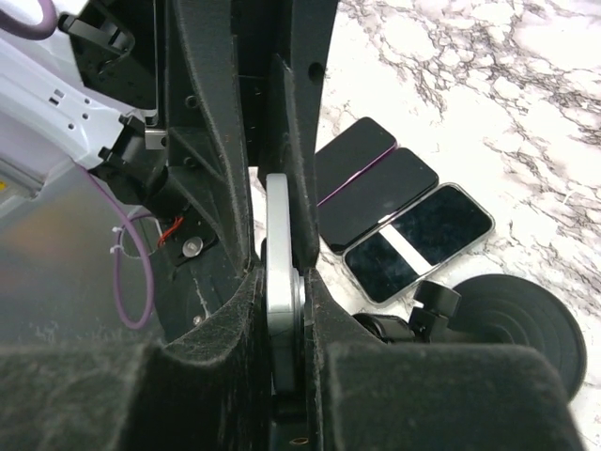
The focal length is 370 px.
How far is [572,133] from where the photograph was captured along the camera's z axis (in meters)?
0.390

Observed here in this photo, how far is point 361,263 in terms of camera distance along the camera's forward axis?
39.6 cm

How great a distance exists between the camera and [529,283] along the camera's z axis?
31.0 cm

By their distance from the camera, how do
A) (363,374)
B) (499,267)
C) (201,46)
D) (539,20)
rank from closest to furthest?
(363,374) < (201,46) < (499,267) < (539,20)

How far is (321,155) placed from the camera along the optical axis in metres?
0.484

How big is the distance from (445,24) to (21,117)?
54.9cm

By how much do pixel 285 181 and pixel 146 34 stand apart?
0.174 m

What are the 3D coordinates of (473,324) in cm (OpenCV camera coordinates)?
(14.3, 8.1, 30.6)

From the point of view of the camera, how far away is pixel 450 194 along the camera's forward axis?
394mm

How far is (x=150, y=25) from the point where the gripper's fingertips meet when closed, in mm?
199

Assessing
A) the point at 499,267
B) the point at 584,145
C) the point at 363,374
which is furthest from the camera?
the point at 584,145

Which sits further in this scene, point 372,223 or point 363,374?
point 372,223

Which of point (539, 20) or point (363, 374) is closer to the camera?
point (363, 374)

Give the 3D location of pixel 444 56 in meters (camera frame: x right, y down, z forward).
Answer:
(0.194, -0.236, 0.502)

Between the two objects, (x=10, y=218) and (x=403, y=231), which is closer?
(x=403, y=231)

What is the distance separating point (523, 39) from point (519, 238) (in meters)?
0.284

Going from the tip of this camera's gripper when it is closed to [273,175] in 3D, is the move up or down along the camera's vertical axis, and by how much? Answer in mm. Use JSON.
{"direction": "up", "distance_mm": 40}

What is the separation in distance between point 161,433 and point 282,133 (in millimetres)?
133

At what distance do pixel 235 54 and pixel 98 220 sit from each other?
21.61 inches

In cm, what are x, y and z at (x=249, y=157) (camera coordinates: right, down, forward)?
(-2.8, -3.6, 18.8)

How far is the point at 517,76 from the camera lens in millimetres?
446

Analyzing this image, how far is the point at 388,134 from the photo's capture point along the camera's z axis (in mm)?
460

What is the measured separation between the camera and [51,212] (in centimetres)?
64.7

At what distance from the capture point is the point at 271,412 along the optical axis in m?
0.106

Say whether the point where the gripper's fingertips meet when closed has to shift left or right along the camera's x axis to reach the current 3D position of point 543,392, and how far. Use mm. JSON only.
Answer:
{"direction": "right", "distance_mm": 26}

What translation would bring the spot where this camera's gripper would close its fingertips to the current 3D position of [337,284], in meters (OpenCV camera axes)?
(0.043, 0.042, 0.254)

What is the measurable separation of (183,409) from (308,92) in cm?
13.4
